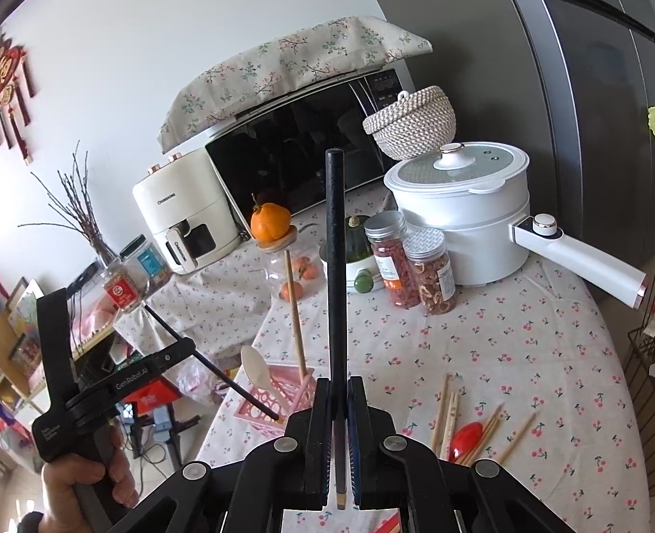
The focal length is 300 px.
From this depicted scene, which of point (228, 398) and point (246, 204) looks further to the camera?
point (246, 204)

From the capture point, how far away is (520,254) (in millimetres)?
389

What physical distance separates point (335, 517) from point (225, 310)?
620 millimetres

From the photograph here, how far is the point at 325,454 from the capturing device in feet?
0.23

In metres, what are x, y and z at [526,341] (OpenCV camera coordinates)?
(0.257, 0.089, 0.313)

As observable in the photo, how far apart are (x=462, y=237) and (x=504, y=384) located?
20.1cm

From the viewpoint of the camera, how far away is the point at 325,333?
0.48 meters

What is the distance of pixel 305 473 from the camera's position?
0.209 ft

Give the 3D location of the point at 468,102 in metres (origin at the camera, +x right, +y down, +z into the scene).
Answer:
(0.346, -0.435, 0.618)

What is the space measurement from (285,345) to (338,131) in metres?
0.46

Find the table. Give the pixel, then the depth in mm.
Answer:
(507, 357), 308 mm

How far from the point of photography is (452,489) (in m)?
0.06

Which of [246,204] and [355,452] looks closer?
[355,452]

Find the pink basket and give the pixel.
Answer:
(286, 396)

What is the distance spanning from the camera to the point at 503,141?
0.57 m

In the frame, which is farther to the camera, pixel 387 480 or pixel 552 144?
pixel 552 144

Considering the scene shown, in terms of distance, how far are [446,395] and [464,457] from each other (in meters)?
0.09

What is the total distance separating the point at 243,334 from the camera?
0.78 m

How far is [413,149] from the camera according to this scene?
1.543ft
